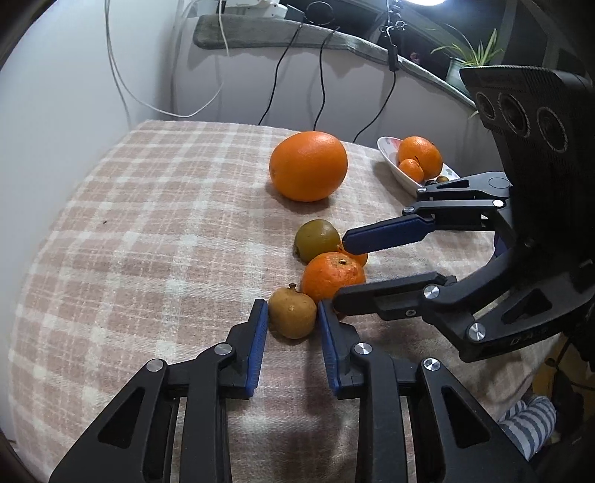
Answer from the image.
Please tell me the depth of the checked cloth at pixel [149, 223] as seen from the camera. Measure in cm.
15.3 centimeters or so.

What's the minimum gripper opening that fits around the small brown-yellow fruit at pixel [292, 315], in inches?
roughly 1.2 inches

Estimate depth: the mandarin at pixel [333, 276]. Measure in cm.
I'd estimate 12.3 centimeters.

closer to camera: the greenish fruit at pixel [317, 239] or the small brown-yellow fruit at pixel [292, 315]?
The small brown-yellow fruit is nearer the lens.

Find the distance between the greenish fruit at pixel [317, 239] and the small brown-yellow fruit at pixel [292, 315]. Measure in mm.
59 millimeters

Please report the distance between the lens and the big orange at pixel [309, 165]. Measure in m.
Estimated at 0.173 meters.

